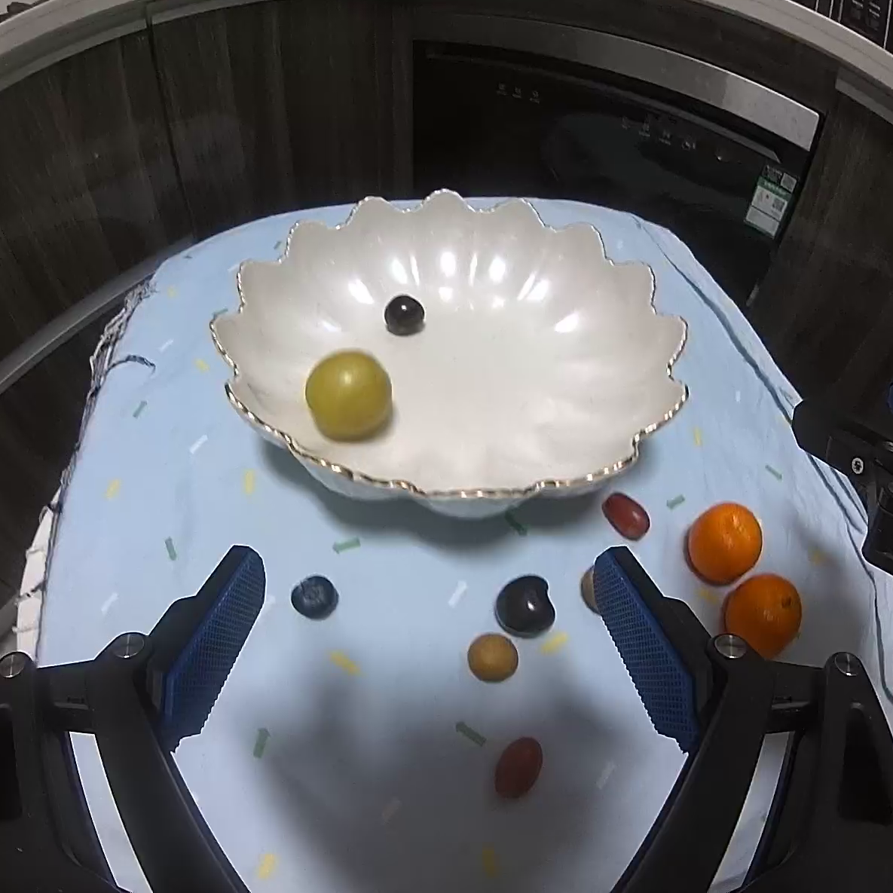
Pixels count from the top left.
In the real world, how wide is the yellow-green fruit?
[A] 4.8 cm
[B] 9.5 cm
[A] 4.8 cm
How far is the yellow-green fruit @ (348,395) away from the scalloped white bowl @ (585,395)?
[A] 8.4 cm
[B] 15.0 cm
[B] 15.0 cm
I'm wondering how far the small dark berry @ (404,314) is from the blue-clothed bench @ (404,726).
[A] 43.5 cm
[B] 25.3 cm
[B] 25.3 cm
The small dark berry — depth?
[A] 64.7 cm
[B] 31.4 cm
[B] 31.4 cm
